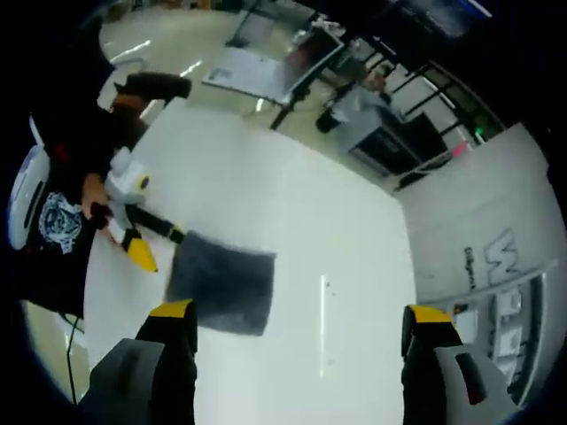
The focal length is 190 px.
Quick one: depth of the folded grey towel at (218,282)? It's roughly 299 millimeters from the lens.
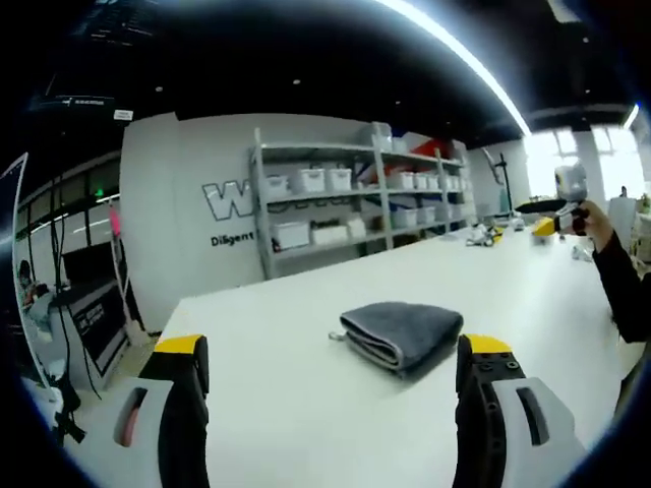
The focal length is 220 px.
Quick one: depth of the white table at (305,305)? It's roughly 641 millimeters from the lens.
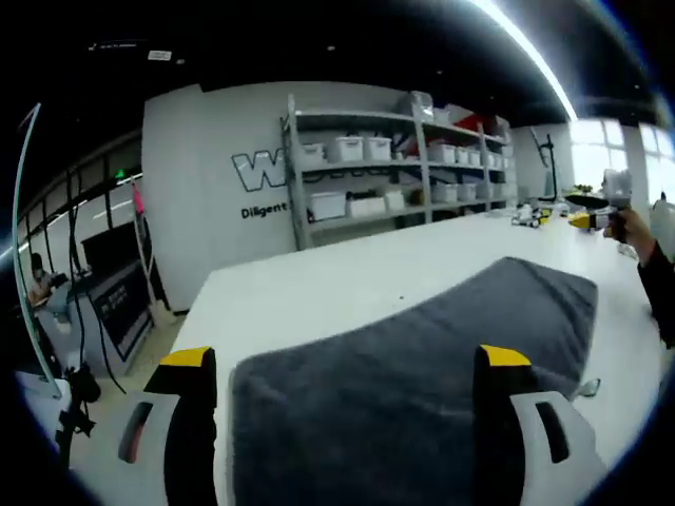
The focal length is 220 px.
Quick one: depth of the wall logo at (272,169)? It's roughly 2382 millimeters from the lens.
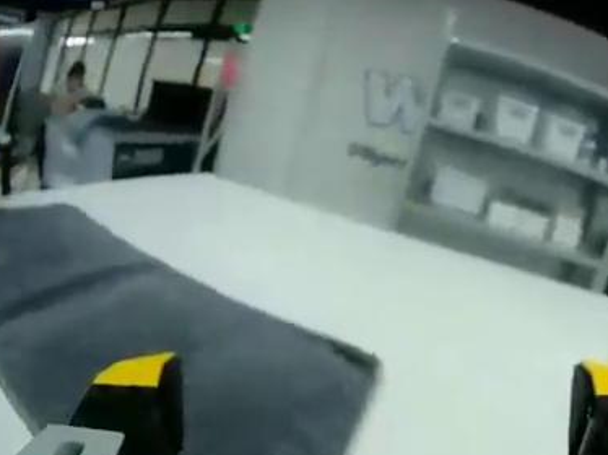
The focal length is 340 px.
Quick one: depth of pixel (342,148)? It's roughly 2797 millimeters from the lens.
